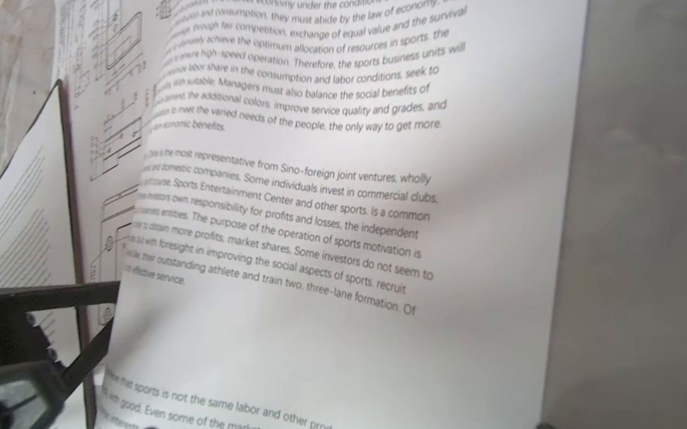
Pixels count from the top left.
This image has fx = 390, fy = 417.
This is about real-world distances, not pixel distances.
Operator: How far apart, point to point, are pixel column 33, row 171 and pixel column 98, row 245?
Robot: Approx. 136 millimeters.
Operator: How far from pixel column 19, row 308 is pixel column 125, row 332?
Robot: Approx. 56 millimeters.
Operator: Compare pixel column 593, row 224 with pixel column 18, row 192: which one is closer to the camera?
Robot: Pixel column 593, row 224.
Operator: Give me the depth of pixel column 33, row 171.
Robot: Approx. 320 millimeters.
Operator: Report the depth value at pixel column 125, row 332.
Robot: Approx. 176 millimeters.
Operator: Tell me the distance from the viewpoint to pixel column 19, row 308.
Robot: Approx. 185 millimeters.
Operator: distance between pixel column 18, row 192 and pixel column 679, row 51?
Robot: Approx. 434 millimeters.
Operator: For this image, determine the depth of pixel column 98, row 245.
Robot: Approx. 243 millimeters.
